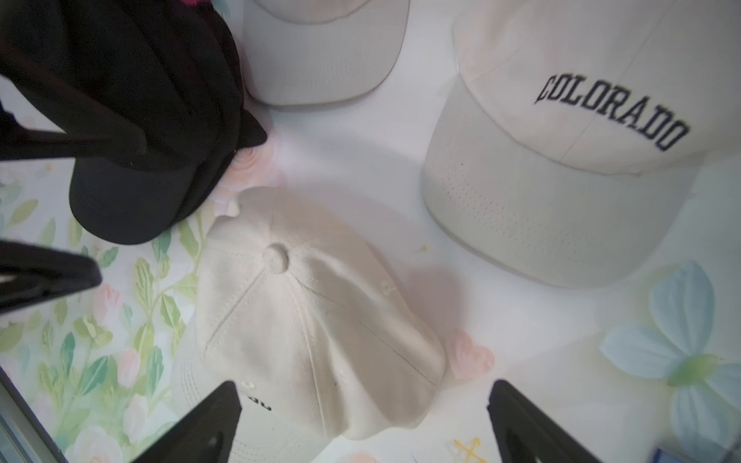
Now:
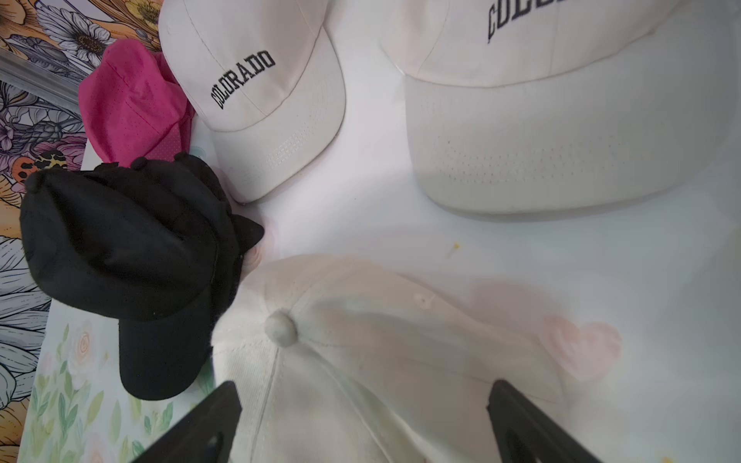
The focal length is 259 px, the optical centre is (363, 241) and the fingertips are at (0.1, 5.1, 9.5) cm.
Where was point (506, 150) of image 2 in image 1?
[497, 199]
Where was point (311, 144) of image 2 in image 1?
[346, 84]
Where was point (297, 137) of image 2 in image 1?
[336, 69]
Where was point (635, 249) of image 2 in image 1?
[534, 315]
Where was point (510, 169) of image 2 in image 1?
[492, 216]
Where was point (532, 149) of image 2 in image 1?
[515, 211]
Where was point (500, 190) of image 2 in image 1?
[477, 228]
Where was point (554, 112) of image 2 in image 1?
[545, 192]
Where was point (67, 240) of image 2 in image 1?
[59, 42]
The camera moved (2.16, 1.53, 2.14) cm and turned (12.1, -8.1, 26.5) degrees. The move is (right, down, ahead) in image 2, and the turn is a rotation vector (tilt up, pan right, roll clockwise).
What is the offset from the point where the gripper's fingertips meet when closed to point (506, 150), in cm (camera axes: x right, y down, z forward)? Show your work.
Same point in image 1: (497, 199)
Lens distortion: small, but non-square pixels can throw off triangulation
Depth ≈ 16.7 cm
Right of the camera ≈ 9.2 cm
Down from the camera ≈ -5.5 cm
Offset = (right, down, depth) - fingertips = (9.2, -5.5, 16.7) - (0.1, 5.1, 9.5) = (9.1, -10.6, 7.2) cm
If I closed now, would that point be between the fingertips? no
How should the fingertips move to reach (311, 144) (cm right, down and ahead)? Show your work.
Same point in image 1: (346, 84)
Lens distortion: small, but non-square pixels can throw off triangulation
Depth ≈ 25.5 cm
Right of the camera ≈ -5.2 cm
Down from the camera ≈ -9.0 cm
Offset = (right, down, depth) - fingertips = (-5.2, -9.0, 25.5) - (0.1, 5.1, 9.5) = (-5.3, -14.1, 16.0) cm
If I closed now, would that point be between the fingertips? no
